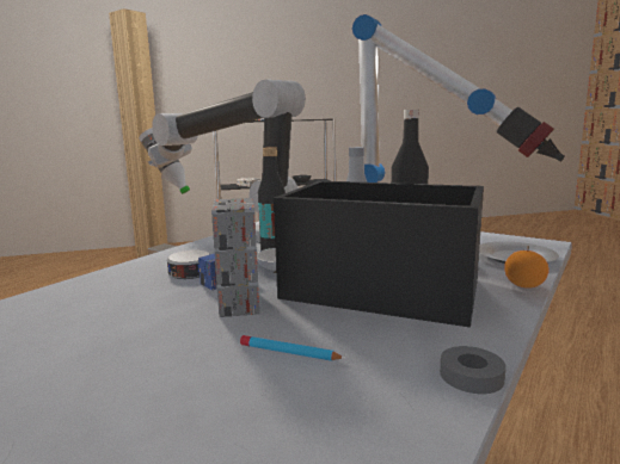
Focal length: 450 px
Prompt: How far away does the bottle located at column 266, row 196 sit from the point where this was shot? Roughly is fine. Tell me briefly.
Response: Close to 95 centimetres.

Prompt: The can located at column 185, row 264 vs the box located at column 235, row 257: is the first one nearer the camera? Write 1 for yes and 0 for no.
Response: 0

Prompt: Does the gap between the lens and point column 331, row 214 exceed 50 centimetres? Write 1 for yes and 0 for no.
Response: 1

Prompt: How much farther into the scene does point column 560, row 356 lie than the plate located at column 508, row 248? Roughly is fine. Tell me briefly.
Response: by 81 centimetres

Prompt: How far from the camera would you say point column 172, row 132 is? Roughly is fine. Tell me briefly.
Response: Approximately 112 centimetres.

